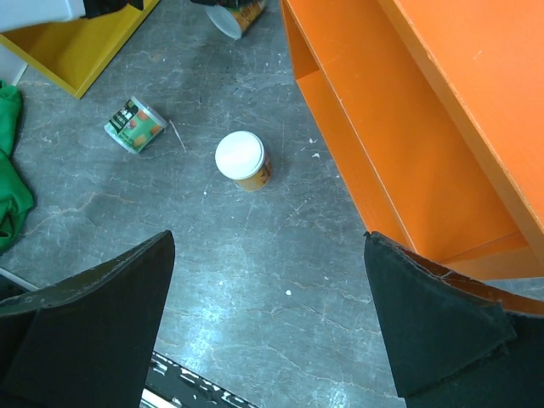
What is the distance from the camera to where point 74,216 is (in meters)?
0.545

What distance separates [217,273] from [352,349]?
0.210 metres

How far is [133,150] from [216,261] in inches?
8.51

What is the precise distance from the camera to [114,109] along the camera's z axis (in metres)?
0.583

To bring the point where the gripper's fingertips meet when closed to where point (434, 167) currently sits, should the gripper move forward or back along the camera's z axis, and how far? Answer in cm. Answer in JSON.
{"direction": "forward", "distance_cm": 12.4}

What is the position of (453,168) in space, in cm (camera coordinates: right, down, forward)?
(14.9, -3.0, 27.1)

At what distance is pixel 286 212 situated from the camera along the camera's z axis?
48.3 cm

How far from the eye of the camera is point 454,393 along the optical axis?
8.0 centimetres

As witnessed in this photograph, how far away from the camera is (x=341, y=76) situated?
0.309m

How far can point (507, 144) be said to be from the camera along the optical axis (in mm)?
118

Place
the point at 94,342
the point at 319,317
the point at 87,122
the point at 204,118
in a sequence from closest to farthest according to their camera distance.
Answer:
the point at 94,342
the point at 319,317
the point at 204,118
the point at 87,122

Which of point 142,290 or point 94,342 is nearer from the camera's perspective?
point 94,342

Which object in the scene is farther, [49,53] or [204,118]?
[49,53]

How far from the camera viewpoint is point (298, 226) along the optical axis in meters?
0.475

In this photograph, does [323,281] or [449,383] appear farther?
[323,281]

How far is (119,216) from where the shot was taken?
53.0cm

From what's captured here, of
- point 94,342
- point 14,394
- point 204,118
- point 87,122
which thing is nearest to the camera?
point 14,394

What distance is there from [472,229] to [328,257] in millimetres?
221

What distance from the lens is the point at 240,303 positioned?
1.520ft

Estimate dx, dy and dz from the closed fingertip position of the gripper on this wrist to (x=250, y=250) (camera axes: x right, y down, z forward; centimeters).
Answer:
(-2.9, 4.8, 32.9)

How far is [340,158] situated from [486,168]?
0.355m

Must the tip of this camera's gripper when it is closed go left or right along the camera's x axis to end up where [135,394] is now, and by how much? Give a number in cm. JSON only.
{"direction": "left", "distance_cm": 4.3}

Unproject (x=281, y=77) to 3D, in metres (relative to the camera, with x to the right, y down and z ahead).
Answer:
(0.016, -0.207, 0.538)

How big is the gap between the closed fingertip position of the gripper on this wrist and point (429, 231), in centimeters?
17.1

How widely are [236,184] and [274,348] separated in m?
0.239

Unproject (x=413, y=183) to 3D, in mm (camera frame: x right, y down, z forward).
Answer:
(117, -18, 274)
